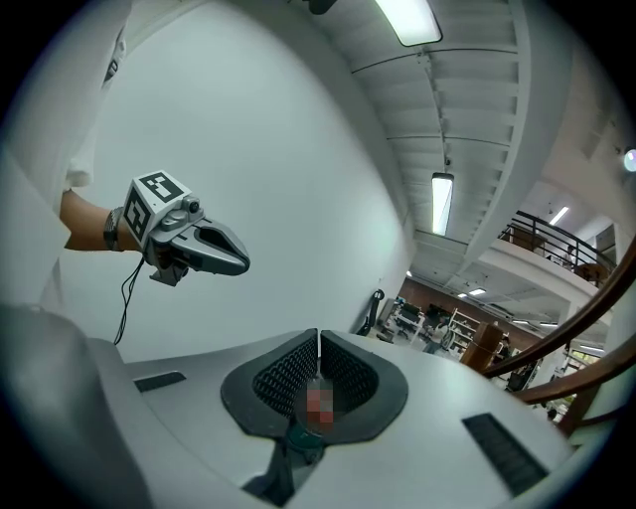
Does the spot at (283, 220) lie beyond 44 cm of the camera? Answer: Yes
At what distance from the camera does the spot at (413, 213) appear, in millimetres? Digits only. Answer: 2265
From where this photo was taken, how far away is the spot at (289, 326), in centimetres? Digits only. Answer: 109.0
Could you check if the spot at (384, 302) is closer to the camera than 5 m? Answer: Yes
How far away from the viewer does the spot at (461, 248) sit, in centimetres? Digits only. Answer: 221.9
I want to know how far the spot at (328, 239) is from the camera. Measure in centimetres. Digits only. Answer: 106.8
